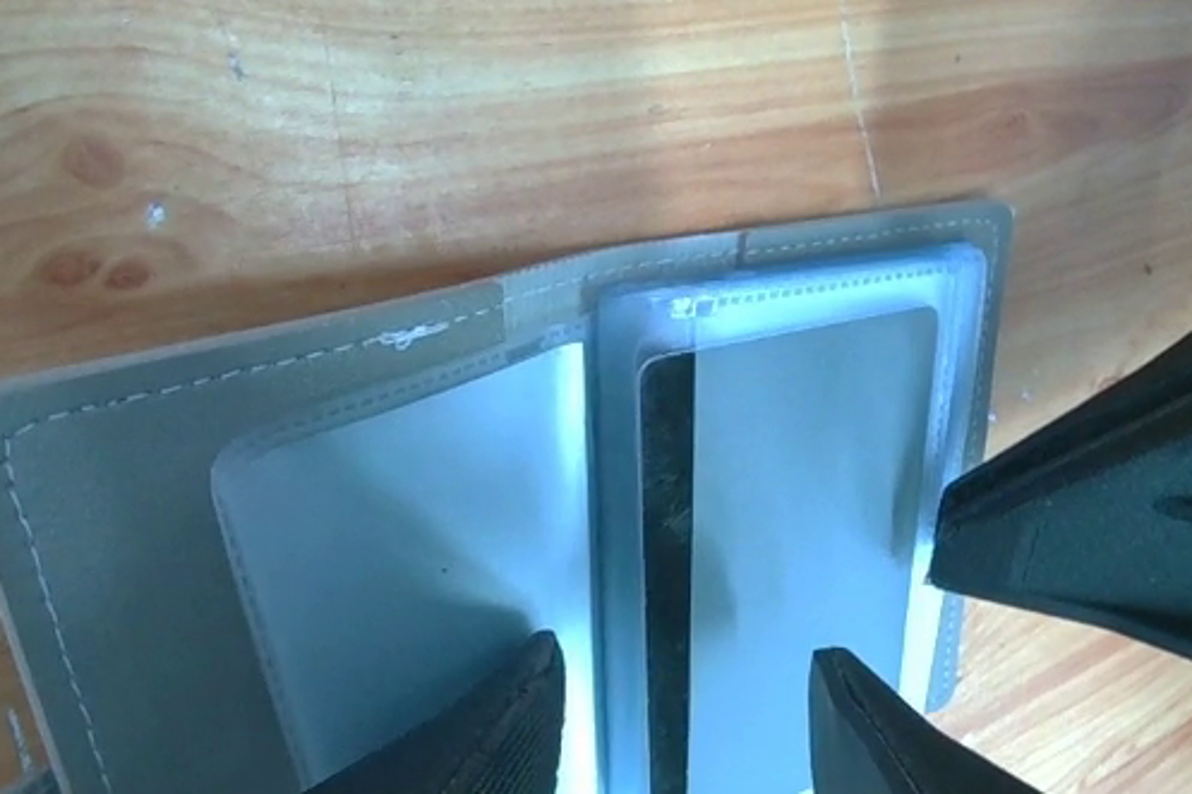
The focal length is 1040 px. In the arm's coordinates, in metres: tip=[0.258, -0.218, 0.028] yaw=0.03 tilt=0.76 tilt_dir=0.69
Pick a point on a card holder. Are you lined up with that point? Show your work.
Card holder: at (286, 507)
Spot straight below the gripper: (658, 640)
Gap right in the image ≈ -0.047 m
Gap up in the image ≈ 0.031 m
Image right, in the arm's axes = (cos(yaw), sin(yaw)) = (cos(0.03), sin(0.03)) = (1.000, 0.030)
Image up, in the arm's axes = (-sin(yaw), cos(yaw)) = (-0.030, 1.000)
Move = gap right · image right + gap up · image up = -0.047 · (1.000, 0.030) + 0.031 · (-0.030, 1.000) = (-0.048, 0.030) m
New position = tip + move = (0.258, -0.218) + (-0.048, 0.030) = (0.210, -0.188) m
Length of the move = √((-0.048)² + 0.030²) = 0.057 m
Lined up (within 0.02 m)? 0.057 ≥ 0.02, so no
